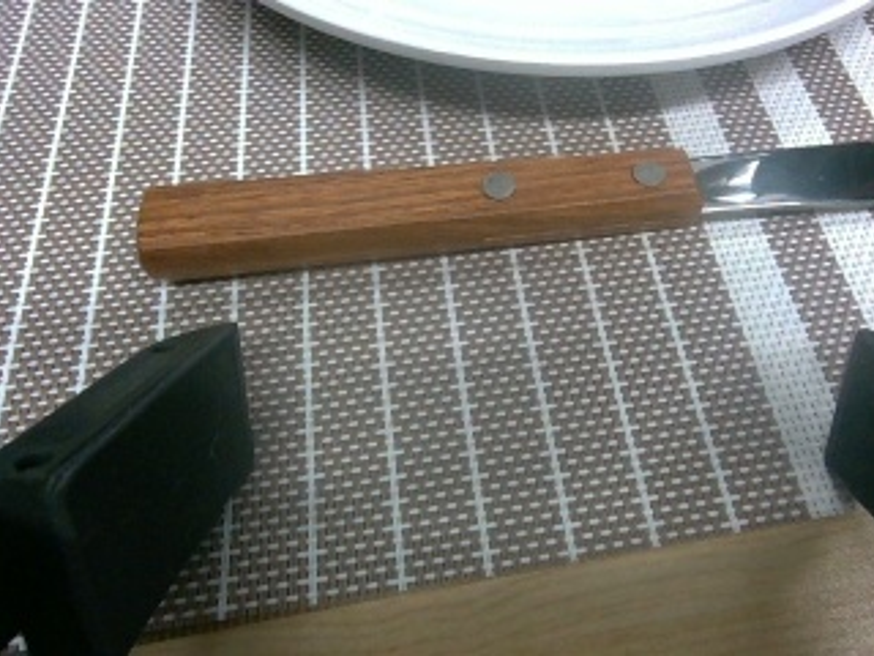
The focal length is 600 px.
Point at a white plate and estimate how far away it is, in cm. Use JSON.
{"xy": [544, 36], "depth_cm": 11.9}
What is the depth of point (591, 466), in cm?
9.5
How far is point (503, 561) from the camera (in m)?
0.089
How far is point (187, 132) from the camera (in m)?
0.124
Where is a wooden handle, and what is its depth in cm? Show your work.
Pixel: (238, 225)
Opposite edges: (137, 237), (691, 181)
Span in pixels = √((691 − 137)² + (237 − 181)²) = 557 px
True span ≈ 9.7 cm
Depth = focal length × true span ÷ span in pixels = 600 × 9.7 ÷ 557 = 10.4 cm
